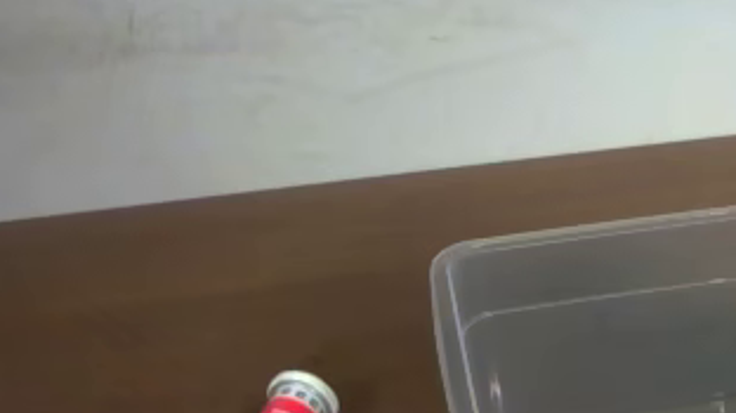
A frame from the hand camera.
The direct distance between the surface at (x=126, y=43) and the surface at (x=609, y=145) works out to 15.1 inches.
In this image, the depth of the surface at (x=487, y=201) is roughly 22.5 inches.
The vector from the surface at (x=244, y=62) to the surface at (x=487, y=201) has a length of 8.3 inches.
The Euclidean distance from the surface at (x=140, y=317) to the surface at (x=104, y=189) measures 7.4 inches.
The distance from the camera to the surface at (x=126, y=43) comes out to 23.8 inches.
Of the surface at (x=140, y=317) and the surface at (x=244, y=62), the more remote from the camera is the surface at (x=244, y=62).
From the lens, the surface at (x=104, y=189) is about 25.6 inches away.
